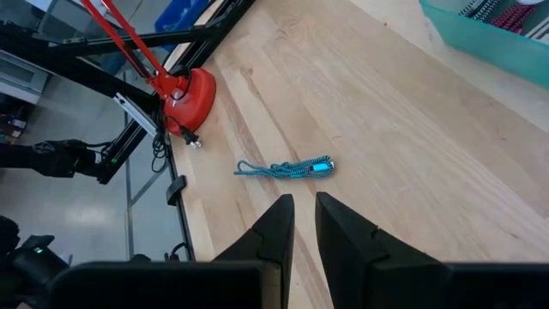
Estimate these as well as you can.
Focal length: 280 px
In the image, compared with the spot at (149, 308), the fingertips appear higher.
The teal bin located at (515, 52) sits 235 mm from the gripper's fingertips.
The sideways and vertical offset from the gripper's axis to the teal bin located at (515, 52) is 181 mm right and 56 mm up.
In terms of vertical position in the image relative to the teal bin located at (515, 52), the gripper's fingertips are further down.
